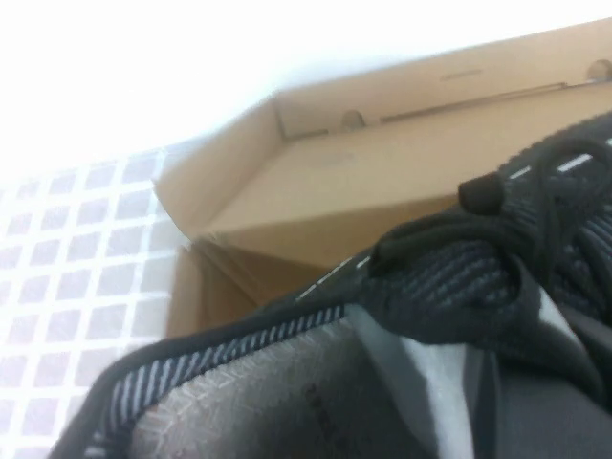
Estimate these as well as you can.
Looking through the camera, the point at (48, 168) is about 0.661 m away.
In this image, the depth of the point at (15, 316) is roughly 0.572 m.
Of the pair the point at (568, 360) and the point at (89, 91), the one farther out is the point at (89, 91).
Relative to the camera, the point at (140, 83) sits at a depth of 0.527 m.
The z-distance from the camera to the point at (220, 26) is 0.459 m.
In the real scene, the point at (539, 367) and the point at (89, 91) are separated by 0.536 m, point to point.
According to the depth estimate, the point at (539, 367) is 0.088 m from the camera.
